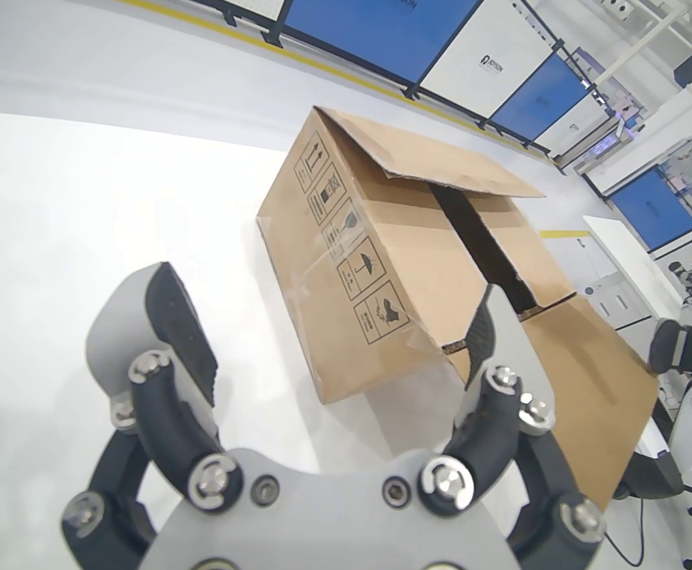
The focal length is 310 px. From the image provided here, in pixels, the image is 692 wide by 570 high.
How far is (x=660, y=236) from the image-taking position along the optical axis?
5642mm

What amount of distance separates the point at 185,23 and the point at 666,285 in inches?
118.86

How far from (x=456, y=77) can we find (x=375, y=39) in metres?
1.075

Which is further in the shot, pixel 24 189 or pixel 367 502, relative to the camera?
pixel 24 189

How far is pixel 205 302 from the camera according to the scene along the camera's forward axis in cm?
30.2

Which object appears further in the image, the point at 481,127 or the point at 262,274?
the point at 481,127

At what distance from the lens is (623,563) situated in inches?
54.05

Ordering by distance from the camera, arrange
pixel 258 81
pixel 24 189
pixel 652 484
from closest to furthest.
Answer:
pixel 24 189, pixel 652 484, pixel 258 81

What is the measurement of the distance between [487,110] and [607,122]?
283.5cm

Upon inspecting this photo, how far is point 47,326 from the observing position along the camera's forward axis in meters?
0.222

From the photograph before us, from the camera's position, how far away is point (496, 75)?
314.6cm

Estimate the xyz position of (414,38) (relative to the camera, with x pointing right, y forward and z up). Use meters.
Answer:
(0.566, 2.458, 2.042)

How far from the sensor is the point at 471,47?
272.5cm

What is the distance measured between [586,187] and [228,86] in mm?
6453

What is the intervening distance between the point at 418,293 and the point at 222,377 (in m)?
0.190

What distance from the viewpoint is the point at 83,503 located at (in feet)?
0.209

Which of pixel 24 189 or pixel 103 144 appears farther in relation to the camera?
pixel 103 144

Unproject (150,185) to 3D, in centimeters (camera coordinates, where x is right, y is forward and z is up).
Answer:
(-21.7, 32.6, 11.1)

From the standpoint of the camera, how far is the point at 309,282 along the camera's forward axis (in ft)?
1.021

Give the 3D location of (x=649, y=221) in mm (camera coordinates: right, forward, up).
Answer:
(5716, 5708, 1185)

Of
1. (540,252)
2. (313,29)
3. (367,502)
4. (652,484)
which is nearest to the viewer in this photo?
(367,502)

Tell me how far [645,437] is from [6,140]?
2.207 metres

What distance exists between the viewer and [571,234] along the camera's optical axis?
11.441ft
